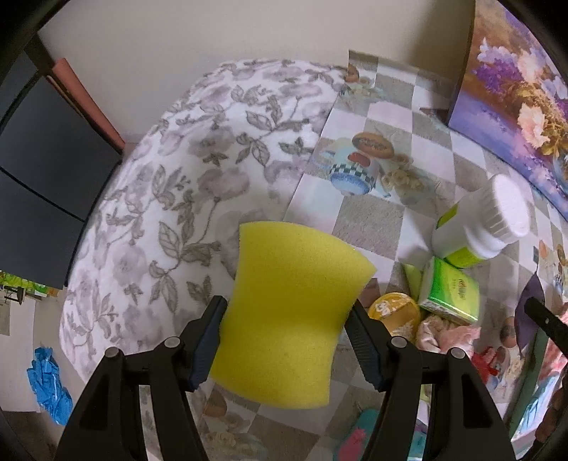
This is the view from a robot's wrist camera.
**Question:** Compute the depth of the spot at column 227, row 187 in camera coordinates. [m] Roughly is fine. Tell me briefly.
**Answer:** About 0.24 m from the camera.

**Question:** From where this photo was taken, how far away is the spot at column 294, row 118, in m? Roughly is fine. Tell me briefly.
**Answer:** Close to 0.26 m.

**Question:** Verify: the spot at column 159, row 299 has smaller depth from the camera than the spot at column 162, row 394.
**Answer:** no

